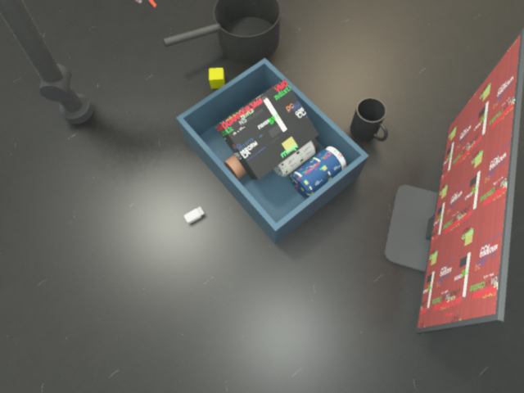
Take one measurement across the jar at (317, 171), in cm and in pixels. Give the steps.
Physical span ~ 14.7 cm
Endpoints: (295, 189), (340, 153)
Span in the image = sqrt((340 - 295)**2 + (189 - 153)**2) = 58 px
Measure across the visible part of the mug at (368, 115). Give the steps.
Physical span ~ 11.5 cm
Endpoints: (368, 97), (368, 140)
Span in the image = 140 - 97 = 43 px
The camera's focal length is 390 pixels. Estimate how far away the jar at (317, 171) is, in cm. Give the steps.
Depth = focal length * physical span / span in the image = 390 * 14.7 / 58 = 98.8 cm
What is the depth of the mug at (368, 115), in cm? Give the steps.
Depth = focal length * physical span / span in the image = 390 * 11.5 / 43 = 104.3 cm
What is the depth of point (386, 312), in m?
0.935
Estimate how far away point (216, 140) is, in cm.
112.2
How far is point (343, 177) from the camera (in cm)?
94.8
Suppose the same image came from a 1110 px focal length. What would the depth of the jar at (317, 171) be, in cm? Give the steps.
Depth = focal length * physical span / span in the image = 1110 * 14.7 / 58 = 281.3 cm
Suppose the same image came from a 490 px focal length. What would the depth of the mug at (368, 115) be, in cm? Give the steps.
Depth = focal length * physical span / span in the image = 490 * 11.5 / 43 = 131.0 cm
